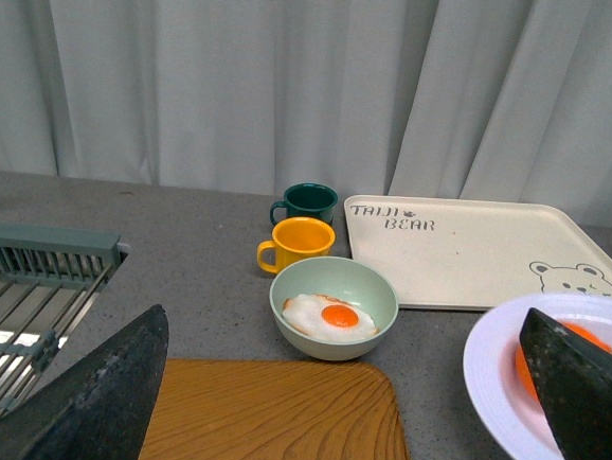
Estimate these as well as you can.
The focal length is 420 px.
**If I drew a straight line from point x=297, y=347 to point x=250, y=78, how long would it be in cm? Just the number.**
41.5

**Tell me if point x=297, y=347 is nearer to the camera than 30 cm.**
no

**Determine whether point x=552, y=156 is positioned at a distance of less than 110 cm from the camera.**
yes

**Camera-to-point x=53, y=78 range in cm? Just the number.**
68.2

